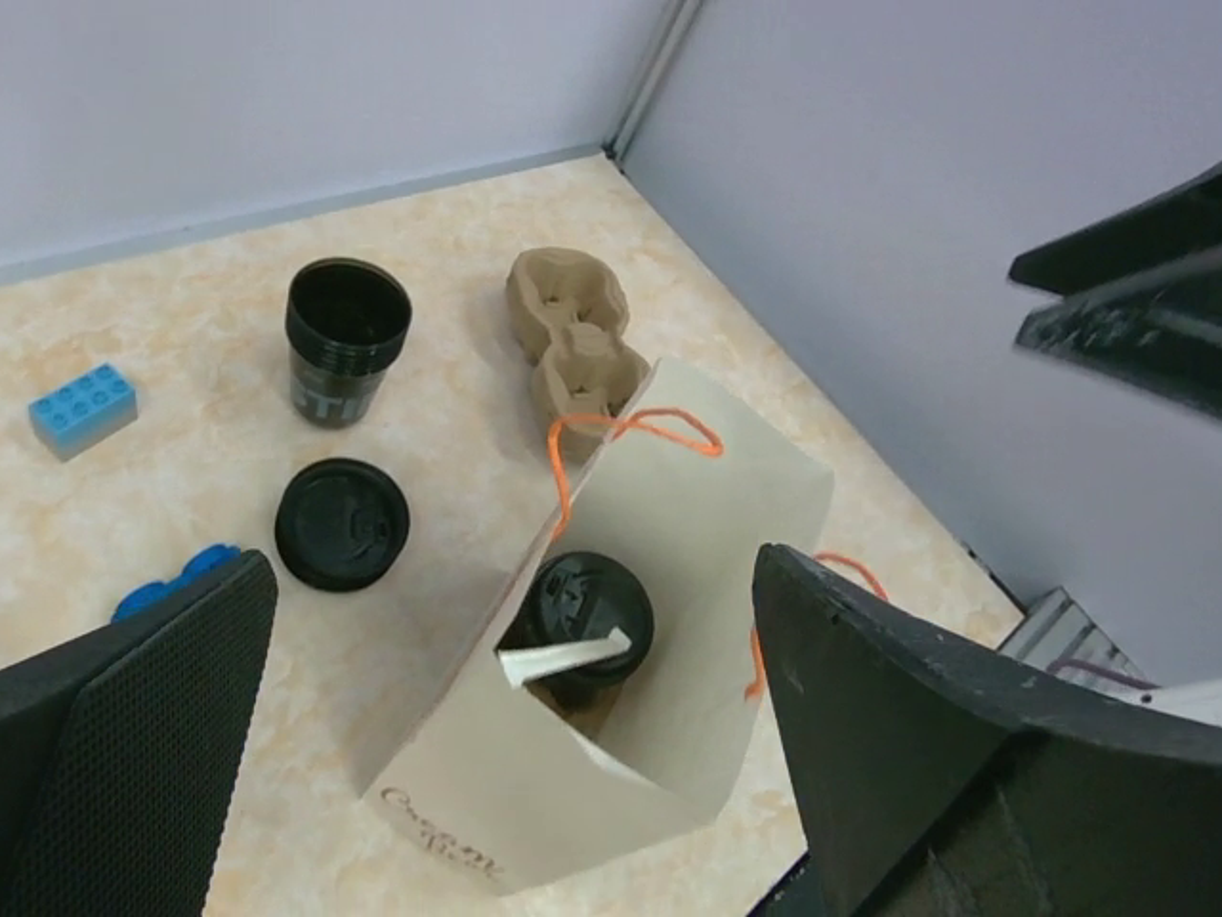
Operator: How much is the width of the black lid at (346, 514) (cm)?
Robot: about 9.3 cm
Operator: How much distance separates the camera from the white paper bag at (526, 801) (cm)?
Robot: about 38.5 cm
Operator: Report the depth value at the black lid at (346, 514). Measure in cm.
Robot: about 59.8 cm
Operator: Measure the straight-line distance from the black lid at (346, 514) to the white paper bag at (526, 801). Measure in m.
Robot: about 0.275 m
